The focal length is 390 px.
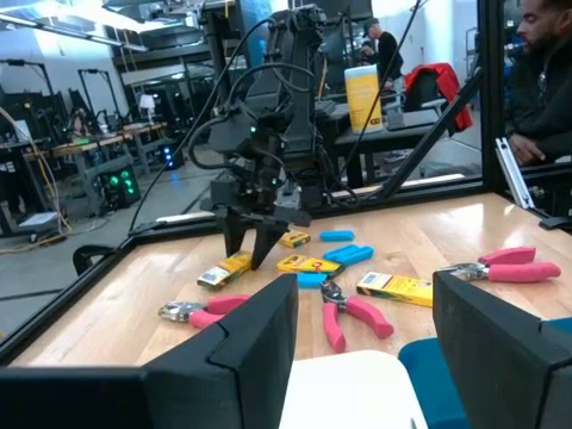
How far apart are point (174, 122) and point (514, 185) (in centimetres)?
505.4

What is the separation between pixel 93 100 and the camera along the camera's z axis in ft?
15.93

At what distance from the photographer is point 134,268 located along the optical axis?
68.0 cm

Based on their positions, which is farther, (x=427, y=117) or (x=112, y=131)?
(x=112, y=131)

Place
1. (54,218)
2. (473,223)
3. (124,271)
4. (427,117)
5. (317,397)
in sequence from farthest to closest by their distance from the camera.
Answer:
(54,218) → (427,117) → (124,271) → (473,223) → (317,397)

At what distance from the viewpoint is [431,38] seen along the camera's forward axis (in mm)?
4057

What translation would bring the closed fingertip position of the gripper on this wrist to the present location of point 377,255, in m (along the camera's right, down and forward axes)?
(0.112, 0.040, 0.447)

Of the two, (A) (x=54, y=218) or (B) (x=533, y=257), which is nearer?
(B) (x=533, y=257)

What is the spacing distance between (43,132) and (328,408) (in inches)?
196.33

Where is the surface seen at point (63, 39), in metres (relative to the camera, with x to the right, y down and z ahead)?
(-2.563, -2.027, 4.758)

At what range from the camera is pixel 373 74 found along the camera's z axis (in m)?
1.11

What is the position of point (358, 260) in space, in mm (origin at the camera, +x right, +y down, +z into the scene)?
(104, 66, 544)

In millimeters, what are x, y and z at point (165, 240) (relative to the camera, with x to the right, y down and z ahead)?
(-236, 51, 790)

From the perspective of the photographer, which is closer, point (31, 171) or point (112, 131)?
point (31, 171)

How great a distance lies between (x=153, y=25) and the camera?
16.207 ft

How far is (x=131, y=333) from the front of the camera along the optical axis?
1.577ft

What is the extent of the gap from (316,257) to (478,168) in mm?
477

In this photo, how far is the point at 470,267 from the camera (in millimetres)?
444

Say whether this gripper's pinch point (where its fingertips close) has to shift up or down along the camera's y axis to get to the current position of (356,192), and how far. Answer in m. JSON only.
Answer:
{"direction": "up", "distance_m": 0.067}

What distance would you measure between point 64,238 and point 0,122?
139.3 cm

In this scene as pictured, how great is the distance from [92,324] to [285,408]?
1.188ft

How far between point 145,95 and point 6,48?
1.41 meters

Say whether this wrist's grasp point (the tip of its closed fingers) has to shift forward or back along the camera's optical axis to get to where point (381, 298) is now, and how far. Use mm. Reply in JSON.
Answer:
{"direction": "forward", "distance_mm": 337}

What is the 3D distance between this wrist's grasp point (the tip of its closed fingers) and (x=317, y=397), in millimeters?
174

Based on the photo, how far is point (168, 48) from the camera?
5.00 m

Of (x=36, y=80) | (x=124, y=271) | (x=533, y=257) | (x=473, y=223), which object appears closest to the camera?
(x=533, y=257)

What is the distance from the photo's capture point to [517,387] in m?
0.06
